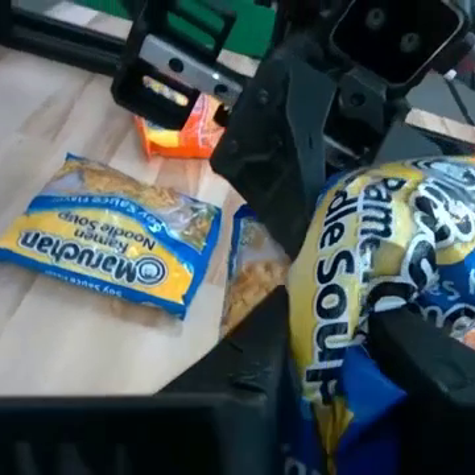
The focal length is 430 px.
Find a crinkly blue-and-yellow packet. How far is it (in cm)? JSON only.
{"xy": [112, 232], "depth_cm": 29.7}
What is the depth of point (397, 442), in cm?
7.6
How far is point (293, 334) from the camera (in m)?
0.09
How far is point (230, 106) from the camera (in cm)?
18.2
